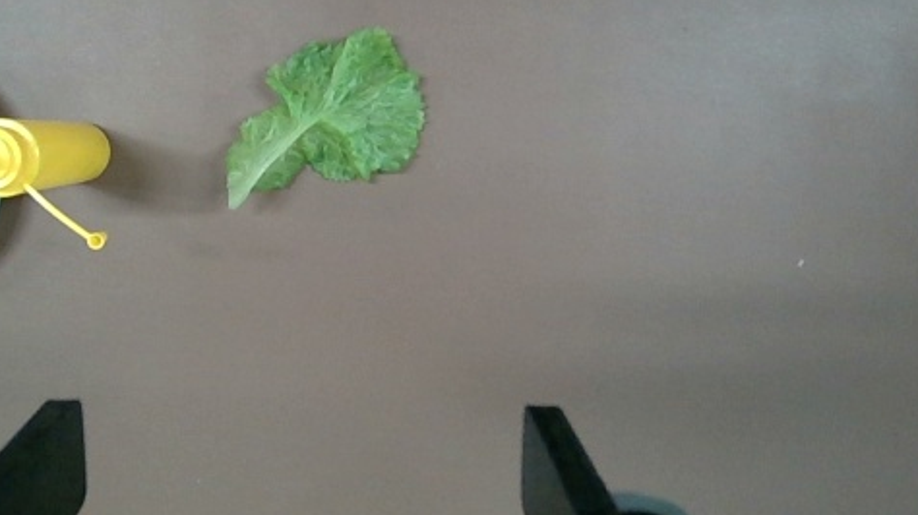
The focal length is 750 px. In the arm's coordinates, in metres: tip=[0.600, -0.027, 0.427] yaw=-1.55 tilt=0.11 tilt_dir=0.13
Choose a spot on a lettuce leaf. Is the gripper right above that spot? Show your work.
Lettuce leaf: at (347, 117)
Going straight down, the gripper lands at: (347, 222)
Gap right in the picture ≈ 0.002 m
Gap up in the picture ≈ 0.082 m
Picture right, in the arm's axes = (cos(yaw), sin(yaw)) = (cos(-1.55), sin(-1.55)) = (0.021, -1.000)
Picture up, in the arm's axes = (-sin(yaw), cos(yaw)) = (1.000, 0.021)
Move = gap right * picture right + gap up * picture up = 0.002 * (0.021, -1.000) + 0.082 * (1.000, 0.021) = (0.082, 0.000) m
Goal = tip + move = (0.600, -0.027) + (0.082, 0.000) = (0.682, -0.027) m
Length of the move = sqrt(0.082^2 + 0.000^2) = 0.082 m
Lined up (within 0.02 m)? 0.082 >= 0.02, so no
